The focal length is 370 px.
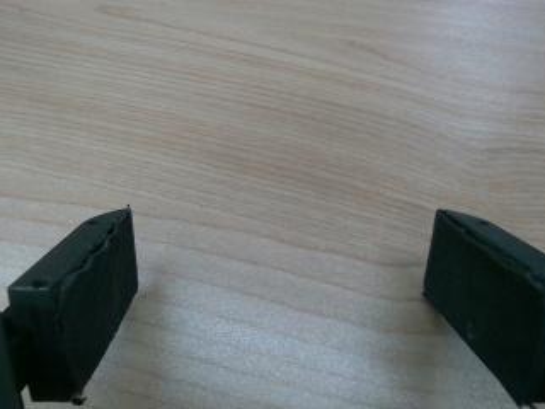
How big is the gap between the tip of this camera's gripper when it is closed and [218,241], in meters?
0.019

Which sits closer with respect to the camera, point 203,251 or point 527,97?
point 203,251

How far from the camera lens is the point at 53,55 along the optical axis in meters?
0.151

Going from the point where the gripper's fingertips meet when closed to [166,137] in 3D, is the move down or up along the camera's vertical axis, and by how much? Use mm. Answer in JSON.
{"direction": "up", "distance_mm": 31}

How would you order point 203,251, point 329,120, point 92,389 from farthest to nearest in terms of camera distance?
1. point 329,120
2. point 203,251
3. point 92,389

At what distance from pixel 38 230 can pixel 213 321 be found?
0.062 metres

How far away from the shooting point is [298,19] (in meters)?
0.169

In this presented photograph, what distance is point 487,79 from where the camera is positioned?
15.5 cm

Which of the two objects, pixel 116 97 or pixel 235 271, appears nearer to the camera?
pixel 235 271

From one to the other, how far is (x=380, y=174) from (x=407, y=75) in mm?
53

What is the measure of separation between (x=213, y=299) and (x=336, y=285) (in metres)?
0.035

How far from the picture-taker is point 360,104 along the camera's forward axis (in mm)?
144

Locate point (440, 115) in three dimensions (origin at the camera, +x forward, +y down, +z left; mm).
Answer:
(143, -34, -63)

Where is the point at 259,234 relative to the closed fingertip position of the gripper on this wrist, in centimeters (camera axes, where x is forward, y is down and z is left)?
(0.1, 0.3, 0.6)

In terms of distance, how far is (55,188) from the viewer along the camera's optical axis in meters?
0.118

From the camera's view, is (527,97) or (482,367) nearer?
(482,367)

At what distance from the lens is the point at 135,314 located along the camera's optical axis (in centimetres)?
9.9

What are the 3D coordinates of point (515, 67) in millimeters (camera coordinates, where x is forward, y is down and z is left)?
(159, -57, -100)

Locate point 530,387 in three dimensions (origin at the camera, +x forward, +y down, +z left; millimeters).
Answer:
(64, 31, -43)

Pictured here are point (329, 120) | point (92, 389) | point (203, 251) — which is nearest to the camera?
point (92, 389)

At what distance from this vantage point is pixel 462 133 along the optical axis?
0.456 feet

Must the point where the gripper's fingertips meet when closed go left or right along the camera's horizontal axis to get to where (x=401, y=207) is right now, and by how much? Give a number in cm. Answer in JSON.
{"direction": "right", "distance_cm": 3.9}

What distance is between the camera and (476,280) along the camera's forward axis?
76 mm

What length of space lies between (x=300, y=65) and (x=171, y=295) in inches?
4.15

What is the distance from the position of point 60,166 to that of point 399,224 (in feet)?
0.375

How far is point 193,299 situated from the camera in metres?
0.102
